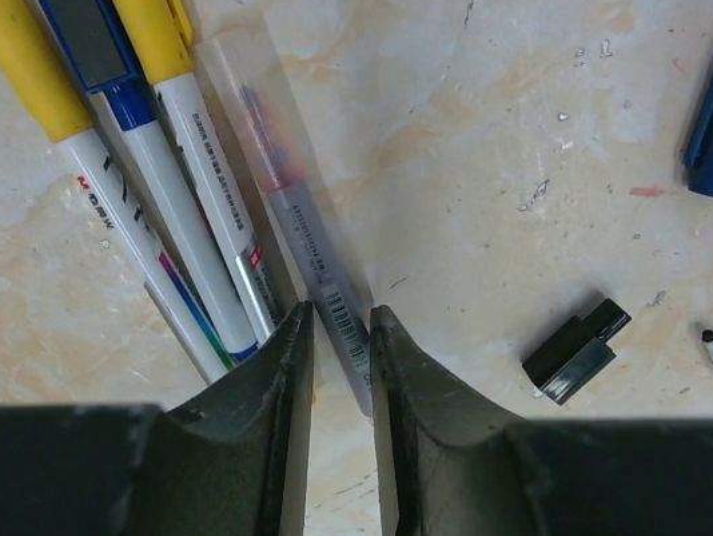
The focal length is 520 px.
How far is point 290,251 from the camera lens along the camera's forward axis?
148 millimetres

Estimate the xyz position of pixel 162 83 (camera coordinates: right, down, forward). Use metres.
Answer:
(-0.045, -0.043, 0.118)

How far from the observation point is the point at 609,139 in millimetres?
141

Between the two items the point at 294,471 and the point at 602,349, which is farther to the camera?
the point at 602,349

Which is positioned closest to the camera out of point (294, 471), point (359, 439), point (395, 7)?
point (294, 471)

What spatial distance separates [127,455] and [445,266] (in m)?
0.127

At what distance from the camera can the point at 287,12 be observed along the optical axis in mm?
124

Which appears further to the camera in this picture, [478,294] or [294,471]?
[478,294]

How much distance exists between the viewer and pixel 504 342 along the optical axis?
0.537 feet

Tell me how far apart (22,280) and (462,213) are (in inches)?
5.01

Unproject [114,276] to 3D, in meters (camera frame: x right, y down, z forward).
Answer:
(-0.070, 0.002, 0.147)

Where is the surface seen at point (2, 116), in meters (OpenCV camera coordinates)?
(-0.091, -0.039, 0.129)

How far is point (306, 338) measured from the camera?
0.407 feet

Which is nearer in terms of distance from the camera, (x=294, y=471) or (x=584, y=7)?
(x=294, y=471)

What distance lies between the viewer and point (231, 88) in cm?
13.0

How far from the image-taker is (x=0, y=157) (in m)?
0.132

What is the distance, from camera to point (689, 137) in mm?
142

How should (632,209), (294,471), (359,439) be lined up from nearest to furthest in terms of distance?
(294,471) → (632,209) → (359,439)

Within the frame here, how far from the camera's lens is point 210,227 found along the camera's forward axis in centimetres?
13.9

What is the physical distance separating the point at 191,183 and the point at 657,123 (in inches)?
4.93

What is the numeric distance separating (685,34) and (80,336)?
0.610 feet
